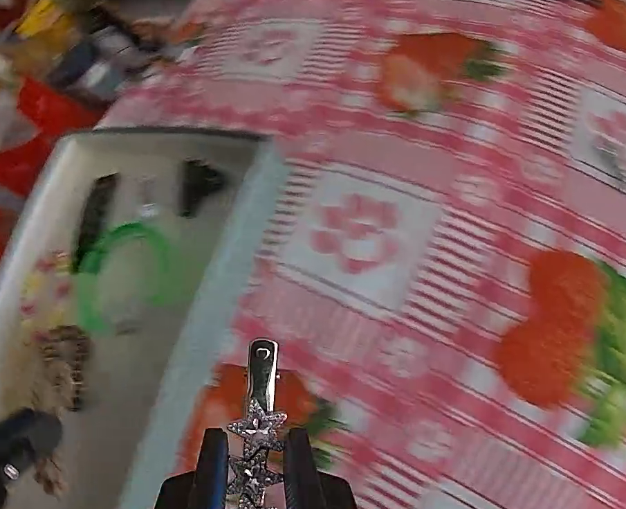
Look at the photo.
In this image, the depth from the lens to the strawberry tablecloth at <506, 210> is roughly 201 mm.
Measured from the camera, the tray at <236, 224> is 210 mm away.
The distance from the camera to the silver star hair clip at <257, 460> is 117 mm.
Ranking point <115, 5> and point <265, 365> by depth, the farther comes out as point <115, 5>.
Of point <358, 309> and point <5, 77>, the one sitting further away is point <5, 77>.
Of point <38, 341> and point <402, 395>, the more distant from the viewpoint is point <38, 341>.
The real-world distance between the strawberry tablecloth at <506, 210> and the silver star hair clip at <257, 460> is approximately 167 mm.
